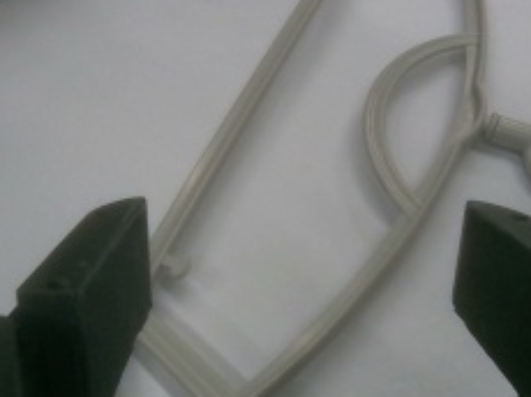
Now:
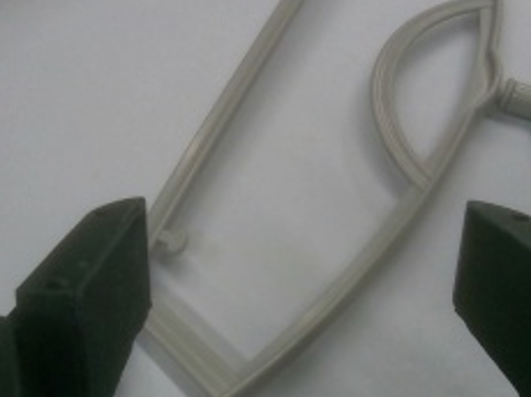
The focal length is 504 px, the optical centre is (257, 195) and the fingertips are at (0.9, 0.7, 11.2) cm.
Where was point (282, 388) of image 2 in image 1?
out of view
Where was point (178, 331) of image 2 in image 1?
[181, 352]
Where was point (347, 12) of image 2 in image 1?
[341, 47]
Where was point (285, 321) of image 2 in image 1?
[284, 342]
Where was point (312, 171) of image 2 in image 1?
[309, 199]
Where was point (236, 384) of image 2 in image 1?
out of view
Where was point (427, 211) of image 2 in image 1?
[417, 237]
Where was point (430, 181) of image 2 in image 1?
[420, 209]
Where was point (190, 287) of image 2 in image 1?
[192, 310]
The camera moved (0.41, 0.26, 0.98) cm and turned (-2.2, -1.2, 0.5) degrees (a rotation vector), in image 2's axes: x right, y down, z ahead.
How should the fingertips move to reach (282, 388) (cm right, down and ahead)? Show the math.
In image 1: out of view, so can't triangulate
Depth by eye ≈ 16.3 cm
Right of the camera = (x − centre x) × depth ÷ focal length = (282 − 257) × 16.3 ÷ 504 = 0.8 cm
Down from the camera = (y − centre y) × depth ÷ focal length = (388 − 195) × 16.3 ÷ 504 = 6.2 cm
From the fingertips = (right, down, depth) − fingertips = (0.8, 6.2, 16.3) − (0.9, 0.7, 11.2) = (-0.1, 5.5, 5.1) cm
Would closing now pinch that exact spot? no
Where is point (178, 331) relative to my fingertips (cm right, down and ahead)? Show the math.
In image 1: (181, 352)
Lens distortion: small
With the camera's turn undone = (181, 352) rotated by (2.2, 1.2, -0.5) degrees = (194, 331)
Shift in x = 194 − 178 = 16 px
Pixels from centre = 194 − 257 = -63 px
Depth = (focal length × move right − pixels from centre × move ahead) ÷ shift = (504 × 0.41 − (-63) × 0.98) ÷ 16 = (206.64 − (-61.74)) ÷ 16 = 268.38 ÷ 16 = 16.8 cm
Right of the camera = (x − centre x) × depth ÷ focal length = (178 − 257) × 16.8 ÷ 504 = -2.6 cm
Down from the camera = (y − centre y) × depth ÷ focal length = (331 − 195) × 16.8 ÷ 504 = 4.5 cm
From the fingertips = (right, down, depth) − fingertips = (-2.6, 4.5, 16.8) − (0.9, 0.7, 11.2) = (-3.5, 3.8, 5.6) cm
Would closing now pinch that exact spot? no
